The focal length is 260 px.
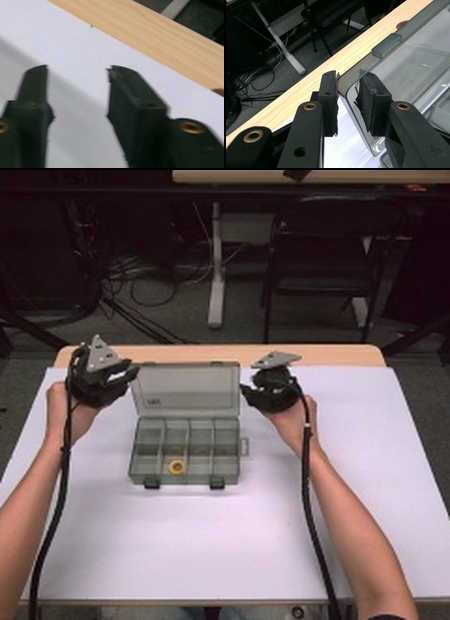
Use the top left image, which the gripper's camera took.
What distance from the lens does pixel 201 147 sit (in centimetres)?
6.9

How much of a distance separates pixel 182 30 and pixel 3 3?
20.5 centimetres

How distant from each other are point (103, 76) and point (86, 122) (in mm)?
47

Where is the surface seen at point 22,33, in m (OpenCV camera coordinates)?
(-0.081, -0.046, 0.225)

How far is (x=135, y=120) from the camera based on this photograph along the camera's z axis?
8.0 cm

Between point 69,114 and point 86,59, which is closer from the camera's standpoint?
point 69,114

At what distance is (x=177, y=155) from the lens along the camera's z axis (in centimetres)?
6.8

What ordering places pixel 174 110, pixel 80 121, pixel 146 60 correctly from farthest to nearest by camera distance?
1. pixel 146 60
2. pixel 174 110
3. pixel 80 121

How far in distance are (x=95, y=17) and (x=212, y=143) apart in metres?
0.247

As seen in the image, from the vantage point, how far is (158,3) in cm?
143.4

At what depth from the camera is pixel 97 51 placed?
235mm

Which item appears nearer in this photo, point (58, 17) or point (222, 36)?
point (58, 17)

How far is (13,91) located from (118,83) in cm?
11.9

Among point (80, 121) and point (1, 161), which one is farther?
point (80, 121)

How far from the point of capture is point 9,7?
9.52 inches

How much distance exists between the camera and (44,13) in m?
0.249

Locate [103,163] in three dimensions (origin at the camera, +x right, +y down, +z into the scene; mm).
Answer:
(-6, 53, 175)

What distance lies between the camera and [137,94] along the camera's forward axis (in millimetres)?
87

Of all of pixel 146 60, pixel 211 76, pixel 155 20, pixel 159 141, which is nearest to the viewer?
pixel 159 141

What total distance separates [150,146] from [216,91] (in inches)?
8.27

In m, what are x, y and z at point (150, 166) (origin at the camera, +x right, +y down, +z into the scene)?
(0.011, 0.025, 0.085)

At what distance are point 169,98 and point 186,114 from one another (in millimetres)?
17

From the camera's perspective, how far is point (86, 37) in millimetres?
243
